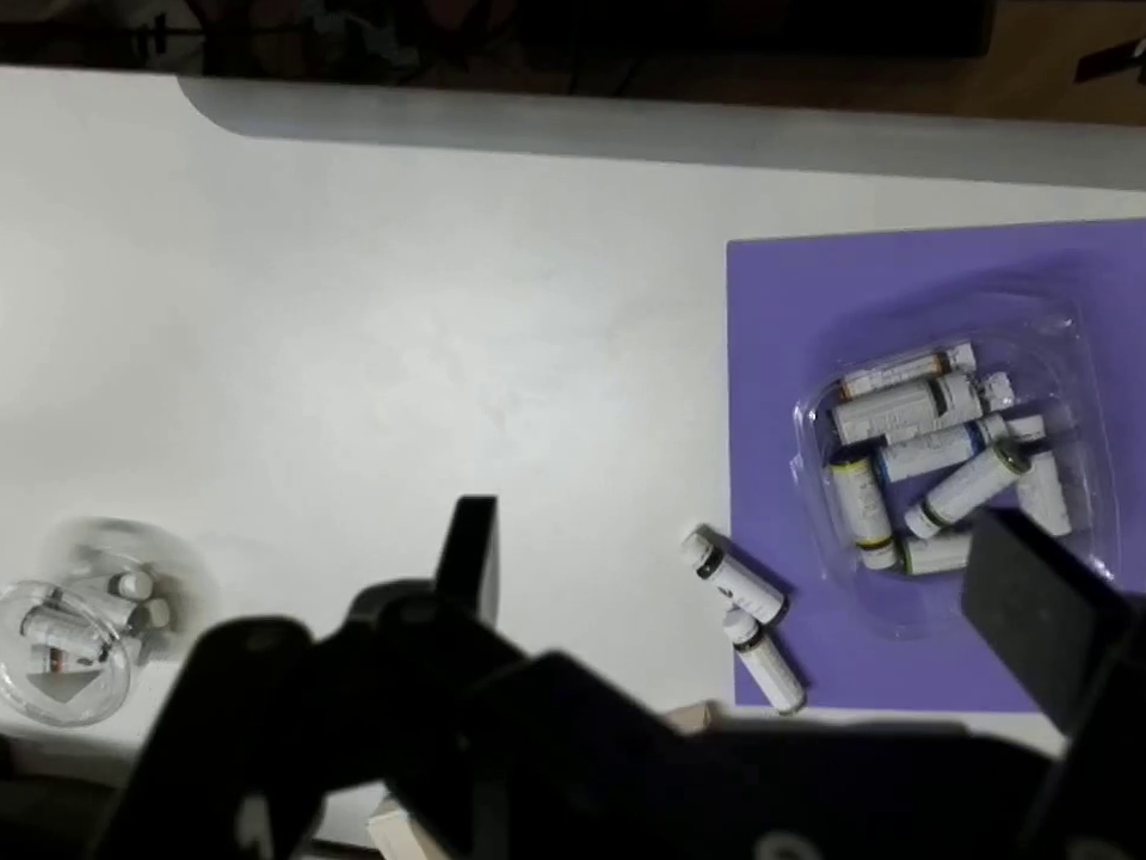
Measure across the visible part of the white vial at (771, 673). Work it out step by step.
Physical span ~ 8.3 cm
Edge pixels: (729, 611), (797, 711)
Apparent span = sqrt((797 - 729)**2 + (711 - 611)**2) = 121 px
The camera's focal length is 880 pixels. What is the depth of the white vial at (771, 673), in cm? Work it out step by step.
Distance from the camera = focal length * physical span / apparent span = 880 * 8.3 / 121 = 60.4 cm
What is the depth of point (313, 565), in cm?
64.9
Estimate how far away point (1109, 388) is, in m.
0.528
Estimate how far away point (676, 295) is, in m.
0.549
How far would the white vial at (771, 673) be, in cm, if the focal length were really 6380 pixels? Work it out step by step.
Distance from the camera = focal length * physical span / apparent span = 6380 * 8.3 / 121 = 437.6 cm
